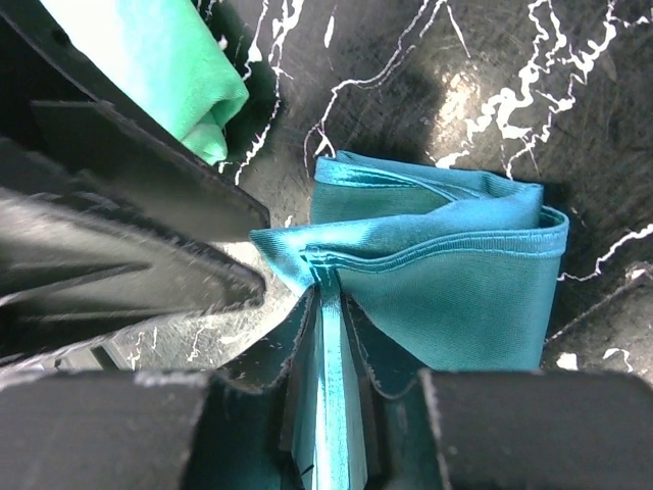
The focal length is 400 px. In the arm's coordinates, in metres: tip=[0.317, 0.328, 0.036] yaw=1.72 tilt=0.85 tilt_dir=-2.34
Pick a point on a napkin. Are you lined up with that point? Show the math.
Napkin: pixel (459, 296)
Going straight down, the gripper lands at: (360, 283)
Gap right in the picture ≈ 0.049 m
Gap up in the picture ≈ 0.013 m (as if seen from straight overhead; perspective puts the point's pixel below the landing spot)
Picture right, in the arm's axes = (cos(yaw), sin(yaw)) = (cos(1.72), sin(1.72)) = (-0.149, 0.989)
Picture up, in the arm's axes = (-sin(yaw), cos(yaw)) = (-0.989, -0.149)
Move = gap right · picture right + gap up · picture up = 0.049 · (-0.149, 0.989) + 0.013 · (-0.989, -0.149) = (-0.020, 0.047) m
Target = tip + move = (0.317, 0.328) + (-0.020, 0.047) = (0.297, 0.375) m
Distance to move = √((-0.020)² + 0.047²) = 0.051 m
Lined up (within 0.02 m)? 0.051 ≥ 0.02, so no
